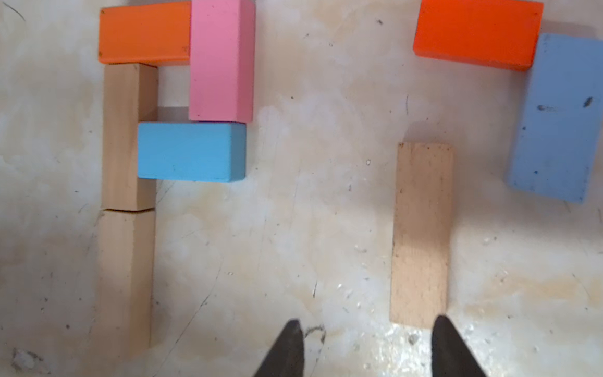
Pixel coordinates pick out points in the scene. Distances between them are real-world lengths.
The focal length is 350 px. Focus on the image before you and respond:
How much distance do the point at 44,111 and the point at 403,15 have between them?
0.233 metres

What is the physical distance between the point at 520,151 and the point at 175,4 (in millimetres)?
182

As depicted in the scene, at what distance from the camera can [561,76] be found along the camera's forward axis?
121mm

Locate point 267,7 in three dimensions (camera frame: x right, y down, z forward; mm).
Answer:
(-17, -91, 184)

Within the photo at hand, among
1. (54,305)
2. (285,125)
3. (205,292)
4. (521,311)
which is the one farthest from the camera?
(54,305)

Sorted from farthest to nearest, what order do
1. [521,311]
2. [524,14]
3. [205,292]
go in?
[205,292] > [521,311] > [524,14]

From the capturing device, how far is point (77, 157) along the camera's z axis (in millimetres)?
244

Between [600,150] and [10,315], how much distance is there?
35.6cm

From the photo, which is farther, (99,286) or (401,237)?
(99,286)

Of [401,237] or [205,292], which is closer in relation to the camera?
[401,237]

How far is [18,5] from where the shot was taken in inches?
10.01

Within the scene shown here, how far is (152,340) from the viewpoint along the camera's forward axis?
0.231m

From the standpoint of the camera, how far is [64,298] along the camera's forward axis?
25.6 cm

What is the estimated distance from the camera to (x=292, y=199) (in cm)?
18.8

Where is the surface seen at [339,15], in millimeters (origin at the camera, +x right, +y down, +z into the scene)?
(20, -81, 169)

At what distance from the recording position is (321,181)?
0.180 meters

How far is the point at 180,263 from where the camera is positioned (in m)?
0.219

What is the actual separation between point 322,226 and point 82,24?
19.2 cm

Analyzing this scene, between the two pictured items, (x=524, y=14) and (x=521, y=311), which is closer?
(x=524, y=14)

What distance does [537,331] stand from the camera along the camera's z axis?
146mm

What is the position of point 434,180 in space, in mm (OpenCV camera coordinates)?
(58, -3, 145)

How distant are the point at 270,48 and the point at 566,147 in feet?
0.480

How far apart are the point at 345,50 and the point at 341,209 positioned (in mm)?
74
